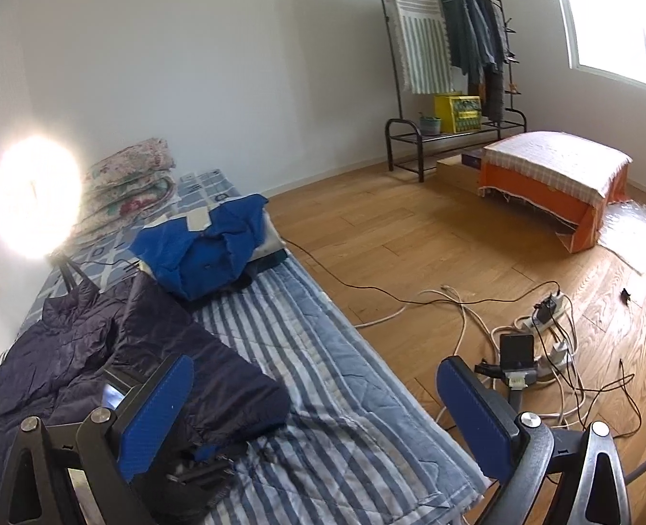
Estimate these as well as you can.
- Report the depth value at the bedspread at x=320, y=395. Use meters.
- Roughly 0.357 m from the viewpoint.
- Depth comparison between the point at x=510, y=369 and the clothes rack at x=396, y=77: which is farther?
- Looks like the clothes rack at x=396, y=77.
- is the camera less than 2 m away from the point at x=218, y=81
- Yes
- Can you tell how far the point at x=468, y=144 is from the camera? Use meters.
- Close to 2.089 m.
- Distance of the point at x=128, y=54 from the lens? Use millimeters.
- I'd say 1119 mm.
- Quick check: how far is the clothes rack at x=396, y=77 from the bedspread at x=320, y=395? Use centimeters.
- Roughly 187.8 cm in a straight line.
